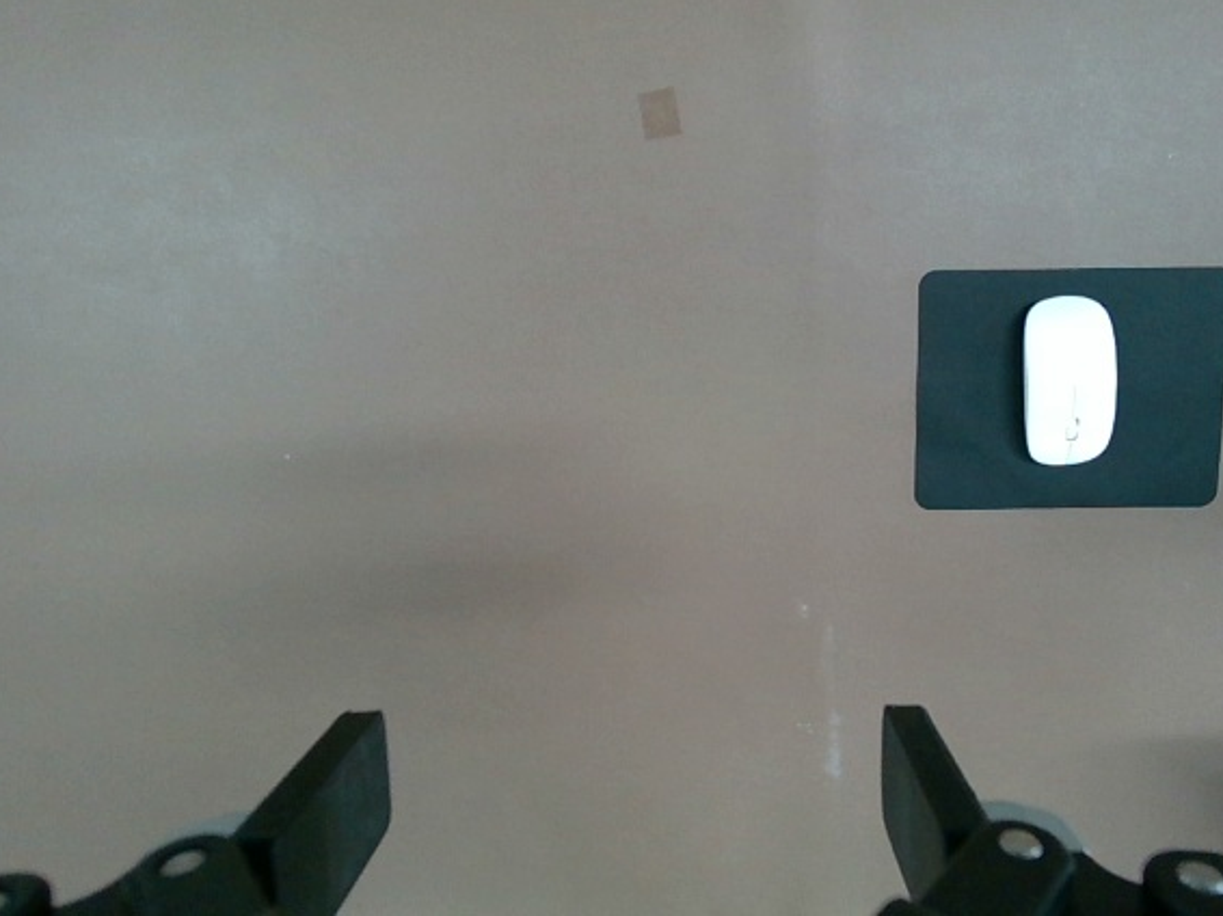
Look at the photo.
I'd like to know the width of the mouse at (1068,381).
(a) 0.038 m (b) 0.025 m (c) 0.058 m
c
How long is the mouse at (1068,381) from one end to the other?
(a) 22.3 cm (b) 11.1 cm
b
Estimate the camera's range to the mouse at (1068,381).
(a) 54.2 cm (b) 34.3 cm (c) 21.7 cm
a
